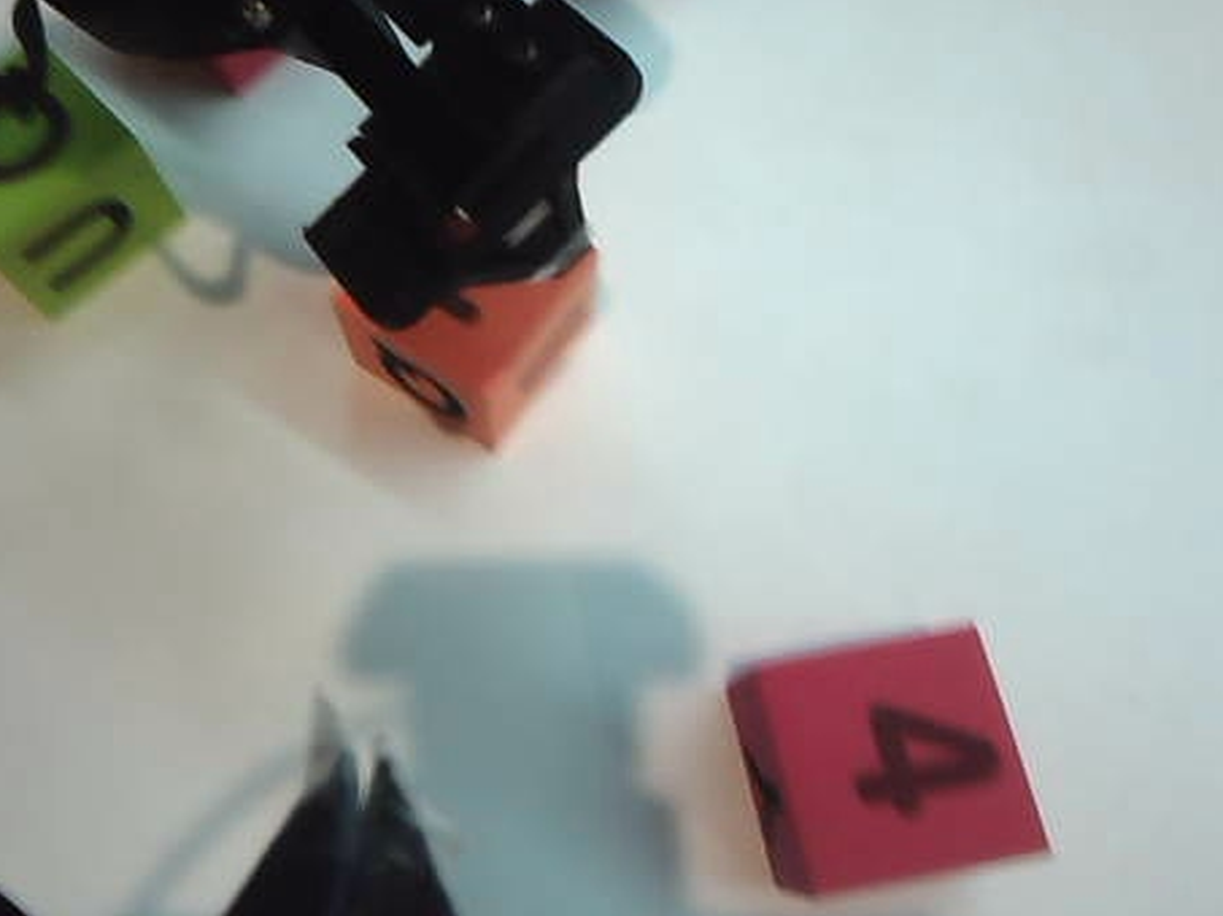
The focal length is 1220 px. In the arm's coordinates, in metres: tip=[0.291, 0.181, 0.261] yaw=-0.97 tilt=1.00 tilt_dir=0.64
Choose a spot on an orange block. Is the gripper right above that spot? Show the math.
Orange block: at (473, 368)
Going straight down, the gripper lands at: (490, 870)
Error right in the image: about -0.004 m
Error up in the image: about 0.112 m
Image right, in the arm's axes = (cos(yaw), sin(yaw)) = (cos(-0.97), sin(-0.97)) = (0.565, -0.825)
Image up, in the arm's axes = (-sin(yaw), cos(yaw)) = (0.825, 0.565)
Move = error right * image right + error up * image up = -0.004 * (0.565, -0.825) + 0.112 * (0.825, 0.565) = (0.090, 0.067) m
New position = tip + move = (0.291, 0.181) + (0.090, 0.067) = (0.381, 0.248) m
Distance to move = sqrt(0.090^2 + 0.067^2) = 0.112 m
Lined up (within 0.02 m)? 0.112 >= 0.02, so no
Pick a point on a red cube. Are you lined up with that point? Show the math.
Red cube: at (886, 774)
Going straight down, the gripper lands at: (490, 870)
Error right in the image: about 0.088 m
Error up in the image: about 0.020 m
Image right, in the arm's axes = (cos(yaw), sin(yaw)) = (cos(-0.97), sin(-0.97)) = (0.565, -0.825)
Image up, in the arm's axes = (-sin(yaw), cos(yaw)) = (0.825, 0.565)
Move = error right * image right + error up * image up = 0.088 * (0.565, -0.825) + 0.020 * (0.825, 0.565) = (0.066, -0.061) m
New position = tip + move = (0.291, 0.181) + (0.066, -0.061) = (0.357, 0.120) m
Distance to move = sqrt(0.066^2 + (-0.061)^2) = 0.090 m
Lined up (within 0.02 m)? 0.090 >= 0.02, so no
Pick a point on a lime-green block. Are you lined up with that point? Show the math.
Lime-green block: at (66, 220)
Going straight down, the gripper lands at: (490, 870)
Error right in the image: about -0.119 m
Error up in the image: about 0.160 m
Image right, in the arm's axes = (cos(yaw), sin(yaw)) = (cos(-0.97), sin(-0.97)) = (0.565, -0.825)
Image up, in the arm's axes = (-sin(yaw), cos(yaw)) = (0.825, 0.565)
Move = error right * image right + error up * image up = -0.119 * (0.565, -0.825) + 0.160 * (0.825, 0.565) = (0.065, 0.189) m
New position = tip + move = (0.291, 0.181) + (0.065, 0.189) = (0.356, 0.370) m
Distance to move = sqrt(0.065^2 + 0.189^2) = 0.200 m
Lined up (within 0.02 m)? 0.200 >= 0.02, so no
